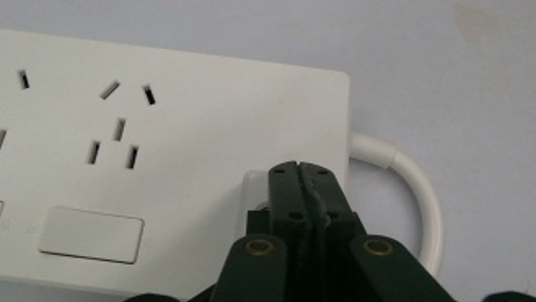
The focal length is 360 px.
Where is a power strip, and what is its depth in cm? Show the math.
Pixel: (100, 139)
Opposite edges: (114, 291), (143, 48)
Apparent size = sqrt((143 - 114)^2 + (291 - 48)^2) = 245 px
Physical size ≈ 8.4 cm
Depth = focal length * physical size / apparent size = 360 * 8.4 / 245 = 12.3 cm
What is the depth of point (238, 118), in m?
0.12
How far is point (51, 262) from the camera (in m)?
0.10
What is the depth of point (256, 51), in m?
0.16
